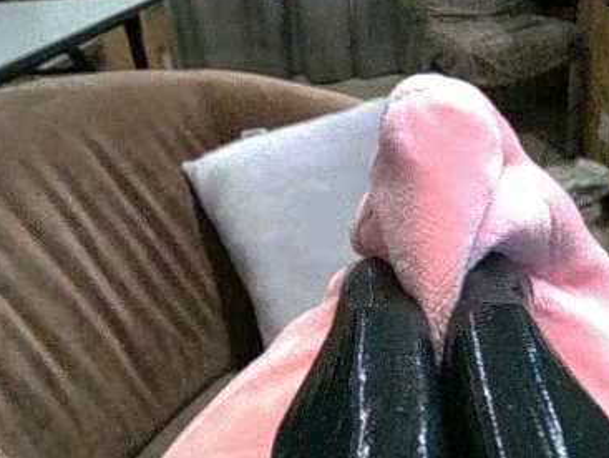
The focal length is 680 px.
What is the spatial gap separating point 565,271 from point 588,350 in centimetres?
1.5

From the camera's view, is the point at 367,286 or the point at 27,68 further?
the point at 27,68

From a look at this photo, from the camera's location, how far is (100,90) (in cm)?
79.9

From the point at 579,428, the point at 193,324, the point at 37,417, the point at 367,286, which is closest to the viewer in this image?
the point at 579,428

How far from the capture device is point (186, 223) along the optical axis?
79.0 centimetres

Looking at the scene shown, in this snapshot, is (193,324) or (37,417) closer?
(37,417)

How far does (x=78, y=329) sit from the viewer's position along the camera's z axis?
67.9cm

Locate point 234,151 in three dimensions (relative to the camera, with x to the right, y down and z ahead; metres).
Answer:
(-0.076, -0.085, 0.755)

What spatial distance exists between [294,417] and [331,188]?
2.060ft

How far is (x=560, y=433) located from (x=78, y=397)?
0.663 m

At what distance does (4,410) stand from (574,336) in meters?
0.597

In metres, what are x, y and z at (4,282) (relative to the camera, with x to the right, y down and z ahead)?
(-0.270, 0.049, 0.639)

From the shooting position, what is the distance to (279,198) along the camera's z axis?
0.697 metres

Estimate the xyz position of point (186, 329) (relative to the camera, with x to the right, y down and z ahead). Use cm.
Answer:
(-13.1, 11.3, 77.7)

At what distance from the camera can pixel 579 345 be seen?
3.85 inches

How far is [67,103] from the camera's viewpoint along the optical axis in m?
0.769

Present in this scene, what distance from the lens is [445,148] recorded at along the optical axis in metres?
0.086

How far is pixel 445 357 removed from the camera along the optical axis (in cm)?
7.7

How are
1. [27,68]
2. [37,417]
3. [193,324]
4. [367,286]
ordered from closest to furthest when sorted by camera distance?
[367,286]
[37,417]
[193,324]
[27,68]

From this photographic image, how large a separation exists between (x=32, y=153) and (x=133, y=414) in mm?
285

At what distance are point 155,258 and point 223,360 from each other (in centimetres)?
15.6

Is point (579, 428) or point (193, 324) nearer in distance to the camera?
point (579, 428)

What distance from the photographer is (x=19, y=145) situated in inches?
27.86
